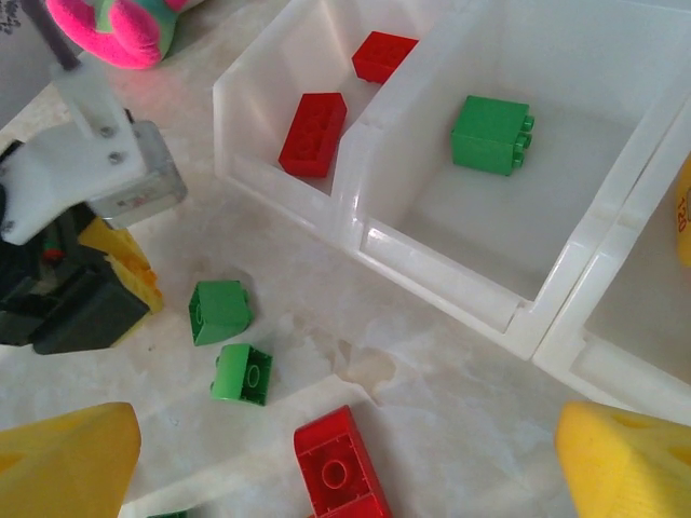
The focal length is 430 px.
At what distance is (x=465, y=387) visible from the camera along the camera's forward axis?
23.1 cm

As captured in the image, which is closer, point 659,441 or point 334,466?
point 659,441

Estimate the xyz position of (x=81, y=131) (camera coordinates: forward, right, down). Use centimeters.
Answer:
(19.3, -12.1, -6.1)

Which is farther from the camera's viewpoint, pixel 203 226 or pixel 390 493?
pixel 203 226

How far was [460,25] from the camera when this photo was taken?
9.25 inches

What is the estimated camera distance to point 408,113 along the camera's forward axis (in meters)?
0.224

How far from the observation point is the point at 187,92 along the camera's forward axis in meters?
0.412

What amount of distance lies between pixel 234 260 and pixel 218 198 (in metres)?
0.063

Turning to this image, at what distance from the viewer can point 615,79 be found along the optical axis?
0.797 feet

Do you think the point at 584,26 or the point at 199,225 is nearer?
the point at 584,26

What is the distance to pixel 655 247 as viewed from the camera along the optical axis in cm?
23.0

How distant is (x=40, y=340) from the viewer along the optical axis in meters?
0.213

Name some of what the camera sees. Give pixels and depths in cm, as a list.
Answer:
- tray (432,268): 22.0 cm
- red brick (338,475): 21.4 cm

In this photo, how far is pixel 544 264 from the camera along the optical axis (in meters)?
0.244

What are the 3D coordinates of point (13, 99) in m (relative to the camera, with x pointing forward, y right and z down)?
(0.517, -0.408, -0.201)

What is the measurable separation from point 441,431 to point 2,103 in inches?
24.79

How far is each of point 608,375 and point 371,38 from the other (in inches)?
11.11

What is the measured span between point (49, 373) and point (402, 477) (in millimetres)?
272
